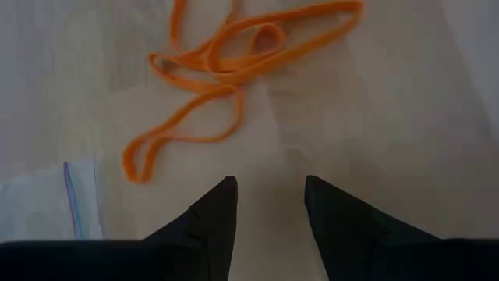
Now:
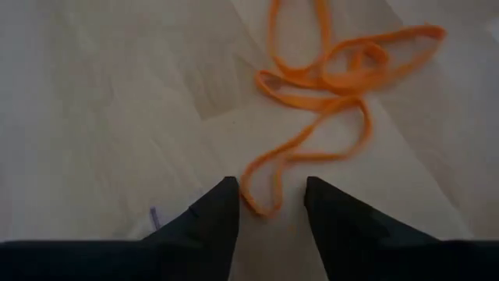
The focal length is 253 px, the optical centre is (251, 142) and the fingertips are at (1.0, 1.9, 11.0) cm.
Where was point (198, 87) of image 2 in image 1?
[115, 62]
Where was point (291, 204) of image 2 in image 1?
[160, 175]
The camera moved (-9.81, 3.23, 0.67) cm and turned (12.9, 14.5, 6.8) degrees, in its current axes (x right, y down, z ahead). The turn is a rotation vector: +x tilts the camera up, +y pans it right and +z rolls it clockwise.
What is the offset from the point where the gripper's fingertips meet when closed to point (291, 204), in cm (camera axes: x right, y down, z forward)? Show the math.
Same point in image 1: (160, 175)
Lens distortion: small
Without the rotation = (160, 175) rotated by (-12.9, -14.5, -6.8) degrees = (78, 263)
Parallax in x = 78 - 291 = -213 px
Pixels from centre = 78 - 251 = -173 px
Depth = (focal length × move right - pixels from centre × move ahead) / parallax = (253 × (-9.81) - (-173) × 0.67) / (-213) = (-2481.93 - (-115.91)) / (-213) = -2366.02 / (-213) = 11.1 cm
Right of the camera = (x - centre x) × depth / focal length = (291 - 251) × 11.1 / 253 = 1.8 cm
Down from the camera = (y - centre y) × depth / focal length = (204 - 142) × 11.1 / 253 = 2.7 cm
From the fingertips = (right, down, depth) - fingertips = (1.8, 2.7, 11.1) - (1.0, 1.9, 11.0) = (0.8, 0.8, 0.1) cm
If I closed now, would that point be between the fingertips? yes
